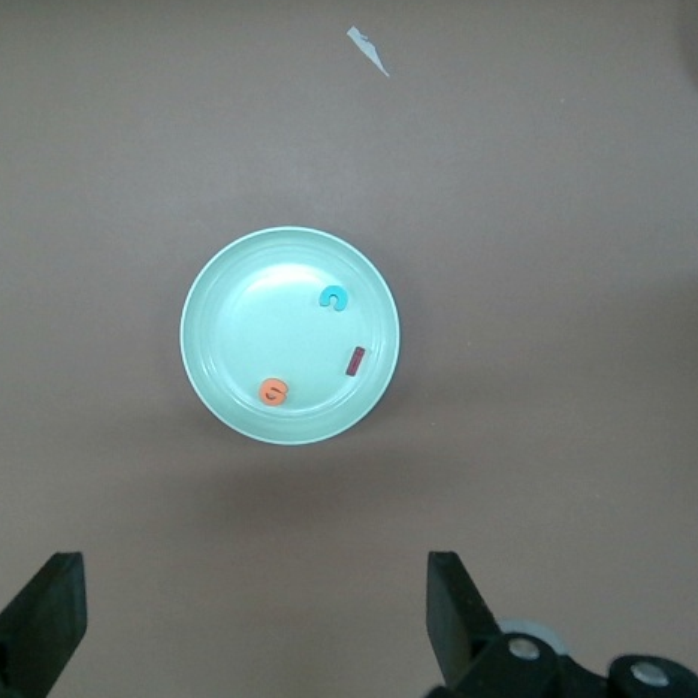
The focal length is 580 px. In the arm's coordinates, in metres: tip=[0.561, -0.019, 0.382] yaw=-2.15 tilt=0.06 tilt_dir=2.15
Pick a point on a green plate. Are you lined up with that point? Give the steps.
Green plate: pixel (262, 320)
Going straight down, the gripper lands at: (293, 355)
Gap right in the picture ~ -0.028 m
Gap up in the picture ~ 0.033 m
Picture right, in the arm's axes = (cos(yaw), sin(yaw)) = (cos(-2.15), sin(-2.15)) = (-0.547, -0.837)
Picture up, in the arm's axes = (-sin(yaw), cos(yaw)) = (0.837, -0.547)
Move = gap right * picture right + gap up * picture up = -0.028 * (-0.547, -0.837) + 0.033 * (0.837, -0.547) = (0.043, 0.005) m
New position = tip + move = (0.561, -0.019) + (0.043, 0.005) = (0.604, -0.014) m
Distance to move = sqrt(0.043**2 + 0.005**2) = 0.043 m
Lined up (within 0.02 m)? 0.043 >= 0.02, so no
